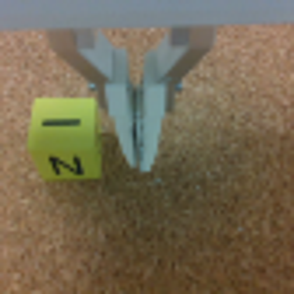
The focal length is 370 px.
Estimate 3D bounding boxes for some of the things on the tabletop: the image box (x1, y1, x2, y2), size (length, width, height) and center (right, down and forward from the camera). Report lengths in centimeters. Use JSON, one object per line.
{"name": "yellow cube", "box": [28, 98, 102, 178], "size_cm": [3.6, 3.3, 3.9], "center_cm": [-4.4, -0.3, 21.1]}

